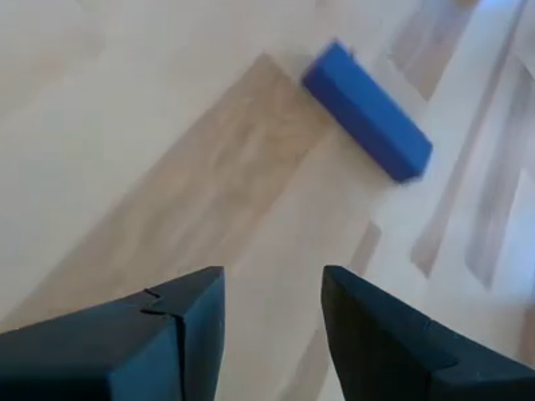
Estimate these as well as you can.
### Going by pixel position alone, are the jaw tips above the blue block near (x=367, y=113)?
No

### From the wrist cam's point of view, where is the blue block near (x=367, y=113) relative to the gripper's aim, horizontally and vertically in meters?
Right by 0.052 meters, up by 0.031 meters

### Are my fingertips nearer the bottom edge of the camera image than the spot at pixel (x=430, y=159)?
Yes

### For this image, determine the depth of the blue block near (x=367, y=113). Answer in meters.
0.201 meters

